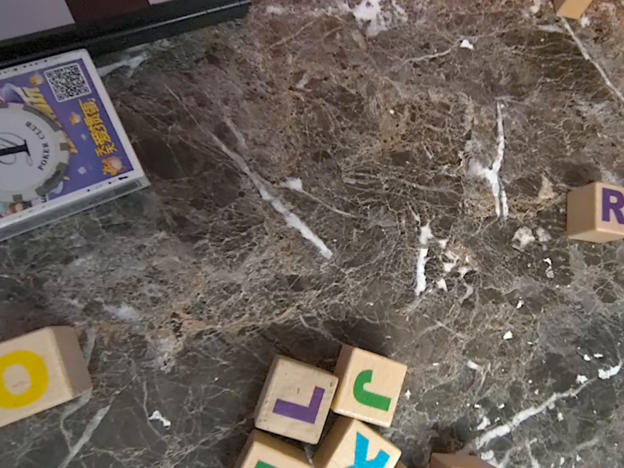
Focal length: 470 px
does the camera sit more than 40 cm from the spot at pixel <213, 396>
Return JSON.
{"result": false}
Check: the spot at pixel <99, 254> nearer than 35 cm to camera? Return JSON.
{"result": true}
From where this photo was taken, how far away is the spot at pixel <79, 234> (centimeters)? Return JSON.
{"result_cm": 25.6}
